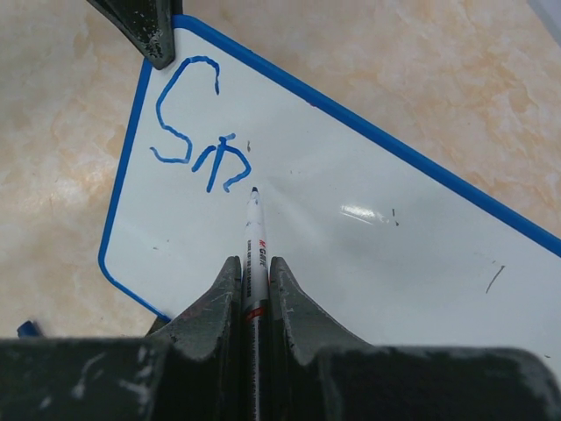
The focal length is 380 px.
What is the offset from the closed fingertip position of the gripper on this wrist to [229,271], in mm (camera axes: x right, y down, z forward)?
(-8, -3, -32)

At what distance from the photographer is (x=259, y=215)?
0.171 m

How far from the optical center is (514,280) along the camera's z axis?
190 mm

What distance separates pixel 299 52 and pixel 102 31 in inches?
7.72

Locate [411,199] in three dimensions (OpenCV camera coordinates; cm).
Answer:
(6.4, -0.5, 18.8)

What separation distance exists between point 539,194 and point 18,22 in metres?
0.541

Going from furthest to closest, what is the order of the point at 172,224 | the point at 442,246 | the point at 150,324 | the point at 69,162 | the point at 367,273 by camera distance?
the point at 69,162, the point at 150,324, the point at 172,224, the point at 367,273, the point at 442,246

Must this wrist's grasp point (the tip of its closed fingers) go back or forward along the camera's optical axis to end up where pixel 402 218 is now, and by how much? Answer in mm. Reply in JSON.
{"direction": "forward", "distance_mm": 46}

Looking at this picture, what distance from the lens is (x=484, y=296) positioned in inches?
7.85

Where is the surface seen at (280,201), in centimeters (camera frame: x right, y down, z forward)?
(0.0, -0.5, 21.2)

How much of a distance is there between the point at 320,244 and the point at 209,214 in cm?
7.1

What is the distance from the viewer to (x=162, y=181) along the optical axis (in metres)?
0.234

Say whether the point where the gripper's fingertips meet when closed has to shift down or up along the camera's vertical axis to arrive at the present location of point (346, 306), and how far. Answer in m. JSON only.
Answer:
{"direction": "down", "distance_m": 0.037}

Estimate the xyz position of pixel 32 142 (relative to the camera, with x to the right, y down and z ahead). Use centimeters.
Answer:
(-22.7, -6.2, 33.8)

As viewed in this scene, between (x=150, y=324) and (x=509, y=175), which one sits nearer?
(x=150, y=324)

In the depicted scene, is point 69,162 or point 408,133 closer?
point 69,162

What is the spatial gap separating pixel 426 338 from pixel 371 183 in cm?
10.2

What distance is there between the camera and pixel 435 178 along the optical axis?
18.0cm

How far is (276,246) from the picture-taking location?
0.229m

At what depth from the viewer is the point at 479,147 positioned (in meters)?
0.384

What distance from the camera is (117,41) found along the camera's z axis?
36.7 centimetres

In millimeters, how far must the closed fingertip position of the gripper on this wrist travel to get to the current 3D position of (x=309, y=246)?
76

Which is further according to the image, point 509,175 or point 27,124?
point 509,175

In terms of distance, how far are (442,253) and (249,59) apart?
0.137 m

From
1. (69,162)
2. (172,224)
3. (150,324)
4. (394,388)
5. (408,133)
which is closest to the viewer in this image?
(394,388)

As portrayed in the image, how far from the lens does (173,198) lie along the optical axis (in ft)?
0.782

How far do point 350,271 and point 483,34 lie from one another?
34.8cm
